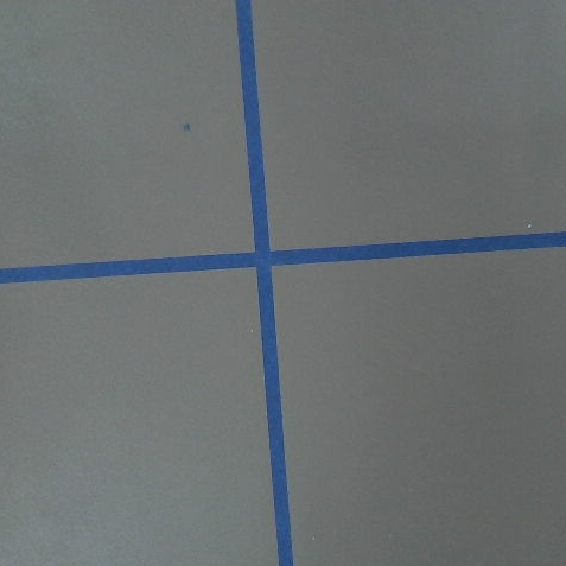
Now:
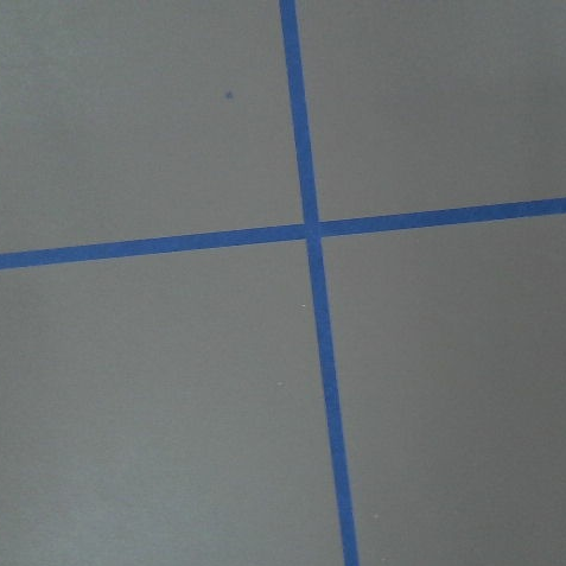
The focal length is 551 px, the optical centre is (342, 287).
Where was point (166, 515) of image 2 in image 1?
[33, 545]
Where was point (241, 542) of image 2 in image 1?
out of view
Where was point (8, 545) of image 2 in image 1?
out of view
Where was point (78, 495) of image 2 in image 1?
out of view
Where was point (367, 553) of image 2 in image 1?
out of view
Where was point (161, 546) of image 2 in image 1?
out of view
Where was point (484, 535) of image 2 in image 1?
out of view
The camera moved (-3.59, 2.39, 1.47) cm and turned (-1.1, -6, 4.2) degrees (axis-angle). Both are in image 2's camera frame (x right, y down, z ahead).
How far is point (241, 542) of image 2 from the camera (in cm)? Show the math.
In image 1: out of view, so can't triangulate
Depth by eye ≈ 39.0 cm
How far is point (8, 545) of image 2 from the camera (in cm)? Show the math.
In image 1: out of view, so can't triangulate
Depth by eye ≈ 40.6 cm
